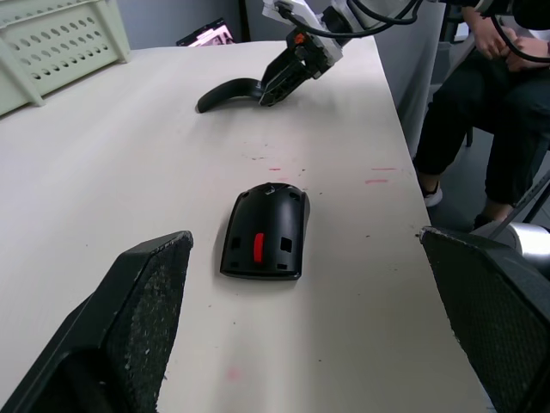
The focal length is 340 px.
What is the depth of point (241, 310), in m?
0.222
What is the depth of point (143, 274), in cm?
6.9
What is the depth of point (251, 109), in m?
0.455
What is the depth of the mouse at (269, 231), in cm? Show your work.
Physical size: about 5.6 cm
Edges: (228, 226), (304, 236)
Apparent size = sqrt((304 - 228)^2 + (236 - 226)^2) = 77 px
Depth = focal length * physical size / apparent size = 340 * 5.6 / 77 = 24.7 cm
